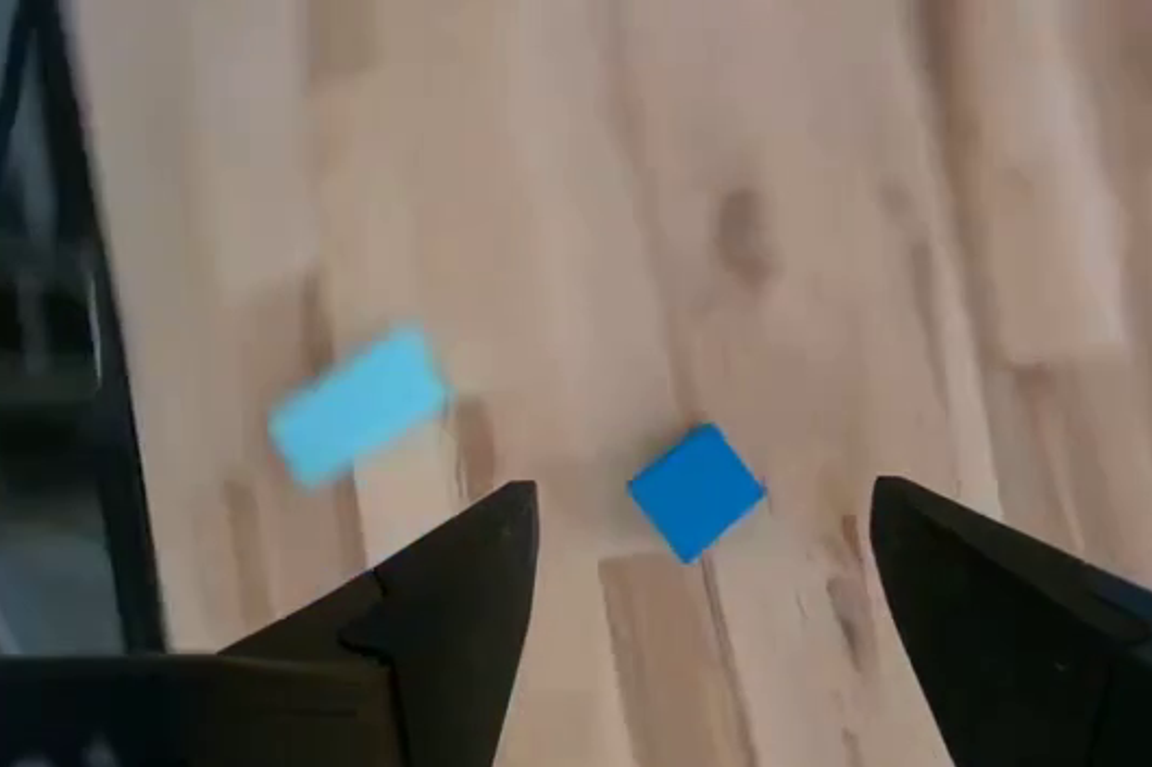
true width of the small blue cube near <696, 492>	4 cm
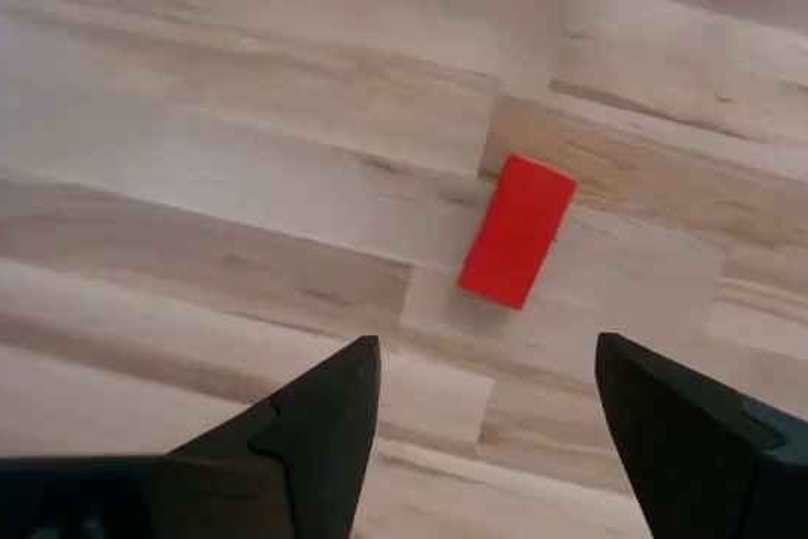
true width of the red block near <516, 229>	3 cm
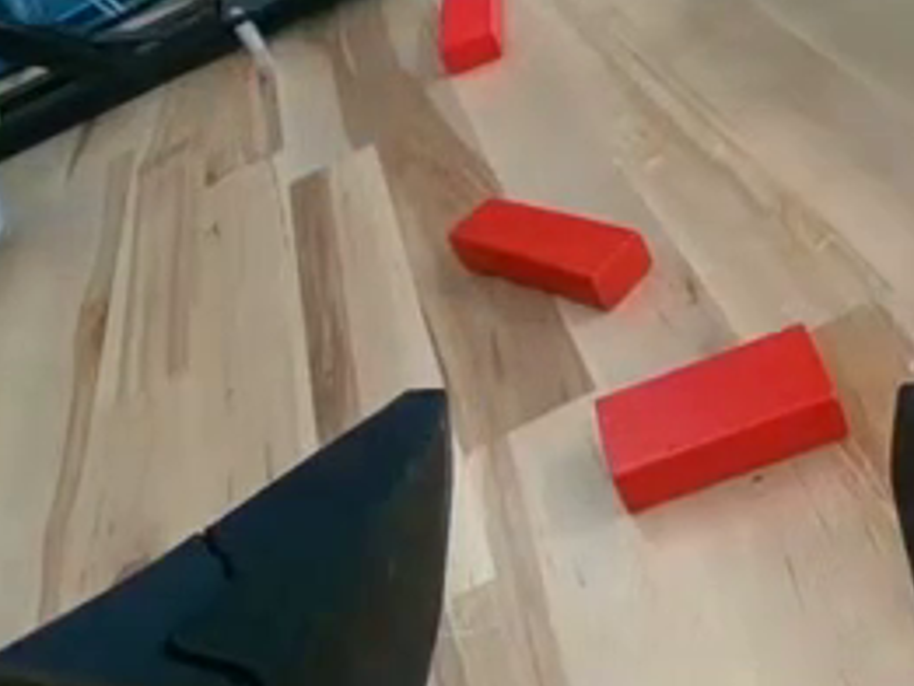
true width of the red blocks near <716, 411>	3 cm
